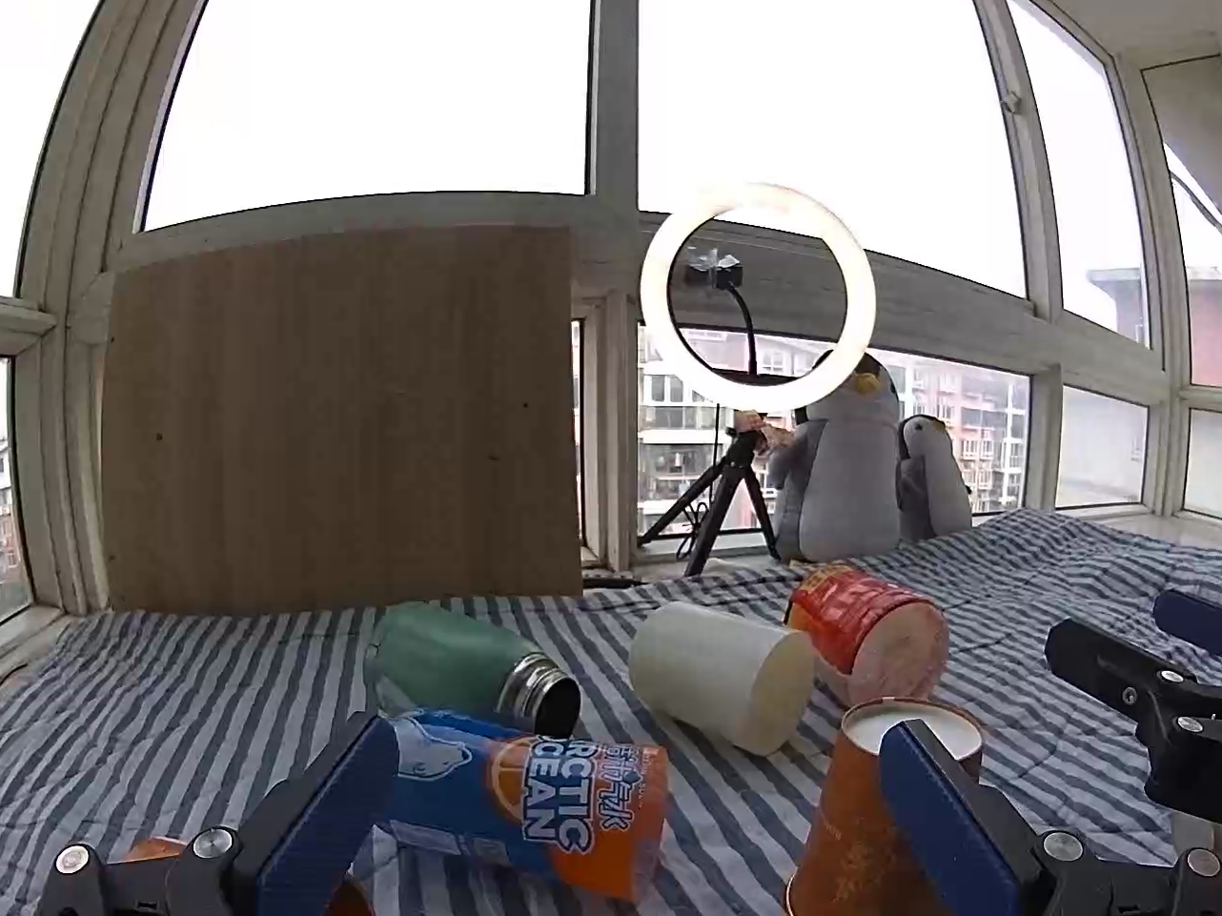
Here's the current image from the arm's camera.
Q1. If the photo were rotated 360 degrees, which side would the wooden board seen at x=332, y=420 end up on, right or left?
A1. Left

Q2. If the image is rotated 180 degrees, which side of the green metal flask does the white cup end up on: right or left?
A2. Left

Q3. Which side should I shove the wooden board seen at x=332, y=420 from, right or left, so it slides out of the frame across the closer side edge?
A3. Right

Q4. To grab the white cup from the side while staying clear of the green metal flask, approach from its right or left side, camera's view?
A4. Right

